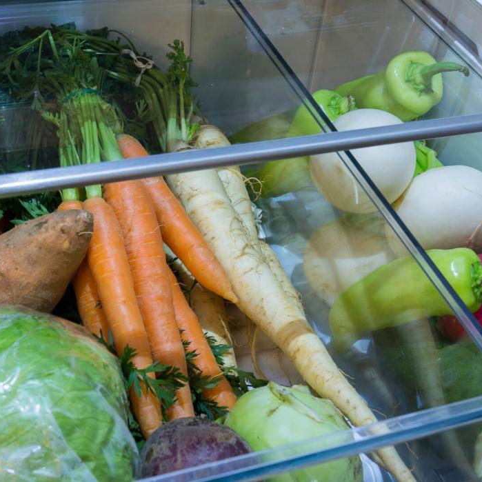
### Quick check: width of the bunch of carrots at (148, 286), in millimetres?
107mm.

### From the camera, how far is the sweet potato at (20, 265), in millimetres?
681mm.

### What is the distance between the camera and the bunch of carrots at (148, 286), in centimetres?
73.7cm.

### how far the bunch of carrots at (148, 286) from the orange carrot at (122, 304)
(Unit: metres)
0.034m.

